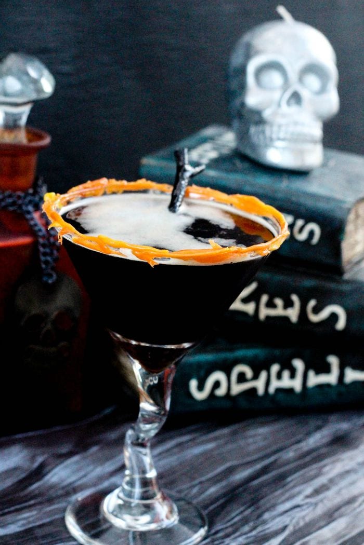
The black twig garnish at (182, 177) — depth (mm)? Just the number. 524
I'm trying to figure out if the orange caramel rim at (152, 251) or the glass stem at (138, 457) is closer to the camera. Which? orange caramel rim
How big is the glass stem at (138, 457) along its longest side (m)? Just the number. 0.086
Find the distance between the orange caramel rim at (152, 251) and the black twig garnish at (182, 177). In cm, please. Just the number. 8.0
